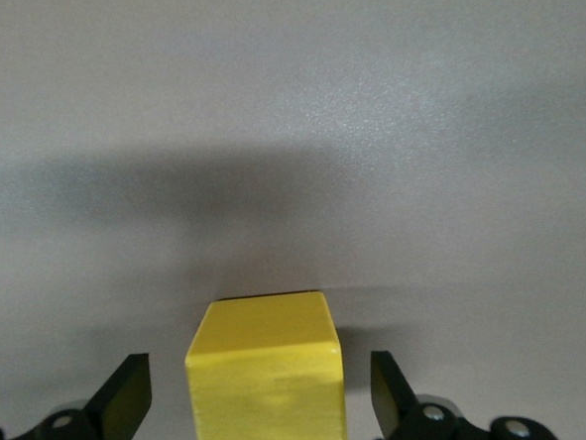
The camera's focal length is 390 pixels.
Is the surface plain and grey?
Yes, it's plain grey.
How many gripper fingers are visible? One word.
Two
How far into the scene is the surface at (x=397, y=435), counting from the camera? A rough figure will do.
9 cm
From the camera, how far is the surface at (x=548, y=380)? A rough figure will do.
17 cm
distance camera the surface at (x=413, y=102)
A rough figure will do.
15 cm
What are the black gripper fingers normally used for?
They are used to grasp and hold objects.
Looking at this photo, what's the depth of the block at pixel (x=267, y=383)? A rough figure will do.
12 cm
